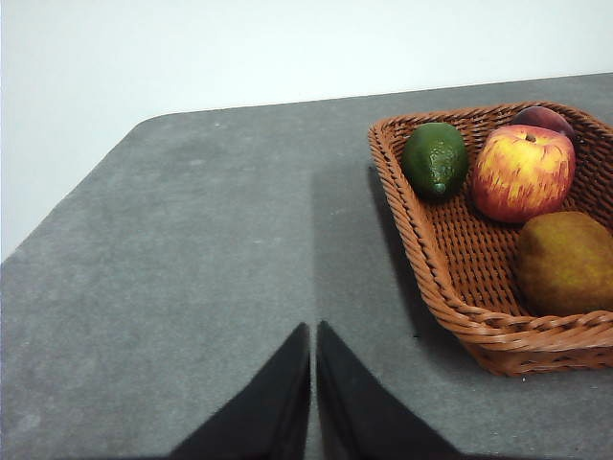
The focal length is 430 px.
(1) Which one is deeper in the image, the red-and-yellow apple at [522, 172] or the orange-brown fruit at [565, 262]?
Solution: the red-and-yellow apple
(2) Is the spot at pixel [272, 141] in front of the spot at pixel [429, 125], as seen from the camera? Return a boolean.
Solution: false
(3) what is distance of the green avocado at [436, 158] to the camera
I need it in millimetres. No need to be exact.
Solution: 356 mm
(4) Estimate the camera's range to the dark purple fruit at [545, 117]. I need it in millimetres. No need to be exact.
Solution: 365 mm
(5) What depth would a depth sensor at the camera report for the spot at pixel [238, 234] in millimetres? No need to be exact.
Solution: 387 mm
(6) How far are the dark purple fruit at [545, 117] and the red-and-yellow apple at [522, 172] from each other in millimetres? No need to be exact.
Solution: 95 mm
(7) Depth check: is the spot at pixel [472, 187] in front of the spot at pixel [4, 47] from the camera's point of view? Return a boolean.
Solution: true
